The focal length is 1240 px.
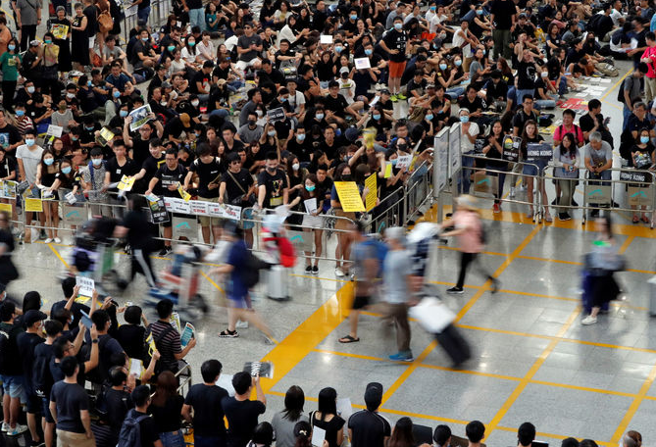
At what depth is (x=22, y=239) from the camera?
21668 millimetres

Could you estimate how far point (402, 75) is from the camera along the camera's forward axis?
2899cm

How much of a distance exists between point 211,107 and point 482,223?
8094 mm

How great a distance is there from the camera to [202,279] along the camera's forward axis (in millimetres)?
20176

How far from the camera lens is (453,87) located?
28.6m

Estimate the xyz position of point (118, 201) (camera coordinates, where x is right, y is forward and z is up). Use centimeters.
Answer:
(-352, 2069, 37)

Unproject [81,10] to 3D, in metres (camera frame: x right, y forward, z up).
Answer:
(-5.94, 29.75, 5.14)

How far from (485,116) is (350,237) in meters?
6.70

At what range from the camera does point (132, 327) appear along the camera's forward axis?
15221 millimetres

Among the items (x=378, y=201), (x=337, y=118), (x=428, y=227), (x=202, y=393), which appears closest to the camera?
(x=202, y=393)

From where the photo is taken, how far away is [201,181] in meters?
20.5

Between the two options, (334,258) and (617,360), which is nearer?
(617,360)

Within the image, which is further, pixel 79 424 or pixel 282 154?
pixel 282 154

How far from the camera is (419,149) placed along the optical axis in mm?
22415

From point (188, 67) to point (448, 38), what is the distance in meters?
8.93

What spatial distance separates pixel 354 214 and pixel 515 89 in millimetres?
7061

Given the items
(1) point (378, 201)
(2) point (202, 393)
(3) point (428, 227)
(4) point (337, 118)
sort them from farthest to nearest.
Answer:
(4) point (337, 118) → (1) point (378, 201) → (3) point (428, 227) → (2) point (202, 393)

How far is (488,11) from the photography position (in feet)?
111

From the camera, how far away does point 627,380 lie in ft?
54.8

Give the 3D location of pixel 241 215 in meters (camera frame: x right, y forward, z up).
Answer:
(-1.39, 19.85, 0.13)

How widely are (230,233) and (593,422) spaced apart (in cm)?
537

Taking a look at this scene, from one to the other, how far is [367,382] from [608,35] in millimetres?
19028

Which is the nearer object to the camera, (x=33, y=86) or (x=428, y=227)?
(x=428, y=227)
